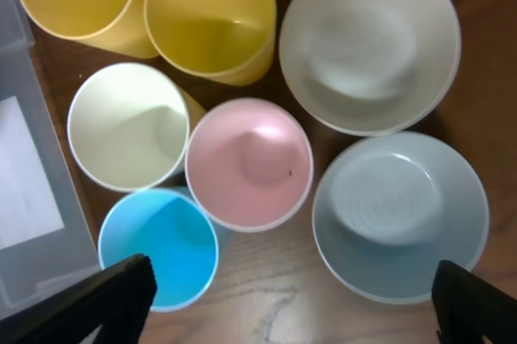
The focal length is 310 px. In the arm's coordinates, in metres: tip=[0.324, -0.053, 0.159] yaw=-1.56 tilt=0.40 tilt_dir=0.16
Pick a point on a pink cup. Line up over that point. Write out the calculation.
Pink cup: pixel (249, 158)
Spot straight below the gripper: (302, 202)
Gap right in the picture ≈ -0.045 m
Gap up in the picture ≈ 0.036 m
Picture right, in the arm's axes = (cos(yaw), sin(yaw)) = (cos(-1.56), sin(-1.56)) = (0.011, -1.000)
Picture up, in the arm's axes = (-sin(yaw), cos(yaw)) = (1.000, 0.011)
Move = gap right × picture right + gap up × picture up = -0.045 × (0.011, -1.000) + 0.036 × (1.000, 0.011) = (0.036, 0.045) m
New position = tip + move = (0.324, -0.053) + (0.036, 0.045) = (0.360, -0.008) m
Length of the move = √(0.036² + 0.045²) = 0.058 m
Lined up to begin with (within 0.02 m)? 0.058 ≥ 0.02, so no
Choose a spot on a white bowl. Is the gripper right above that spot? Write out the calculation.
White bowl: pixel (402, 209)
Spot straight below the gripper: (302, 202)
Gap right in the picture ≈ 0.082 m
Gap up in the picture ≈ -0.003 m
Picture right, in the arm's axes = (cos(yaw), sin(yaw)) = (cos(-1.56), sin(-1.56)) = (0.011, -1.000)
Picture up, in the arm's axes = (-sin(yaw), cos(yaw)) = (1.000, 0.011)
Move = gap right × picture right + gap up × picture up = 0.082 × (0.011, -1.000) + (-0.003) × (1.000, 0.011) = (-0.002, -0.082) m
New position = tip + move = (0.324, -0.053) + (-0.002, -0.082) = (0.322, -0.135) m
Length of the move = √((-0.002)² + (-0.082)²) = 0.082 m
Lined up (within 0.02 m)? 0.082 ≥ 0.02, so no
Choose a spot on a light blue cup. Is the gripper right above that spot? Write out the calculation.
Light blue cup: pixel (157, 226)
Spot straight below the gripper: (302, 202)
Gap right in the picture ≈ -0.113 m
Gap up in the picture ≈ -0.017 m
Picture right, in the arm's axes = (cos(yaw), sin(yaw)) = (cos(-1.56), sin(-1.56)) = (0.011, -1.000)
Picture up, in the arm's axes = (-sin(yaw), cos(yaw)) = (1.000, 0.011)
Move = gap right × picture right + gap up × picture up = -0.113 × (0.011, -1.000) + (-0.017) × (1.000, 0.011) = (-0.018, 0.113) m
New position = tip + move = (0.324, -0.053) + (-0.018, 0.113) = (0.306, 0.060) m
Length of the move = √((-0.018)² + 0.113²) = 0.114 m
Lined up (within 0.02 m)? 0.114 ≥ 0.02, so no
